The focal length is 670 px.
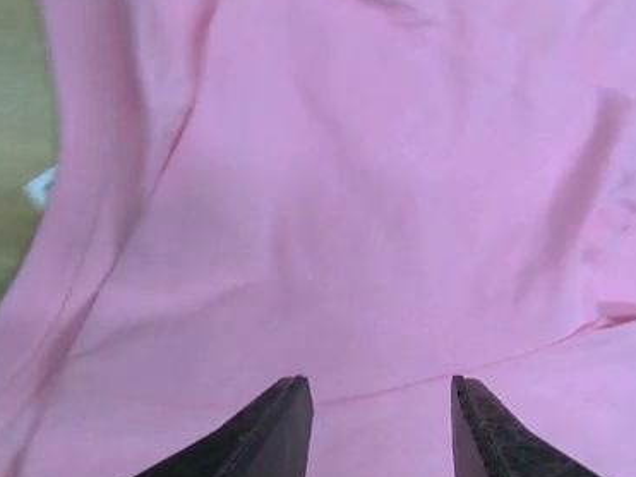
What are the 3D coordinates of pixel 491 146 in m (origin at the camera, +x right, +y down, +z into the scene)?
(0.069, -0.036, 0.267)

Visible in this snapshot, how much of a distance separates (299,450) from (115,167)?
0.132m

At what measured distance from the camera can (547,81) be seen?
0.896 feet

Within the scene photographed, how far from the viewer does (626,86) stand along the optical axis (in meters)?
0.286

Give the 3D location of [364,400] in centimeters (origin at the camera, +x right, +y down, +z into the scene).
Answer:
(1.8, 6.4, 26.0)

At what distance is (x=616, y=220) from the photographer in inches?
11.33

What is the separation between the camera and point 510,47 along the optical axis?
268 mm

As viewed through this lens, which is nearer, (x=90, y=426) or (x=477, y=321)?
(x=90, y=426)

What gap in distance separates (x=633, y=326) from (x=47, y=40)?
259 mm

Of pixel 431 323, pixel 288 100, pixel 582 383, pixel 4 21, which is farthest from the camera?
pixel 582 383

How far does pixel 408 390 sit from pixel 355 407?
0.076ft

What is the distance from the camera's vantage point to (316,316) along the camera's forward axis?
25.2cm

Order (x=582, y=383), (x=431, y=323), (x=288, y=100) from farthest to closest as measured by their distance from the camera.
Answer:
1. (x=582, y=383)
2. (x=431, y=323)
3. (x=288, y=100)

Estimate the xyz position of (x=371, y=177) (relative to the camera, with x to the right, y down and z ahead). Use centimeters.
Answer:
(2.0, -2.2, 25.4)

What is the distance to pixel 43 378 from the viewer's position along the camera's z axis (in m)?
0.229

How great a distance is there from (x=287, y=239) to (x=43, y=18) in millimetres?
100

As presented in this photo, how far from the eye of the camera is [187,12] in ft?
0.764

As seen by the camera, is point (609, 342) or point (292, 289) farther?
point (609, 342)

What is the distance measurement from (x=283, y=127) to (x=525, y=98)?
101 mm

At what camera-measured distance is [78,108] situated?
0.748 feet

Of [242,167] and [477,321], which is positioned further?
[477,321]

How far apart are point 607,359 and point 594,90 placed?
0.119 metres

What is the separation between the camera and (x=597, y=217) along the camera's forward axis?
0.931ft
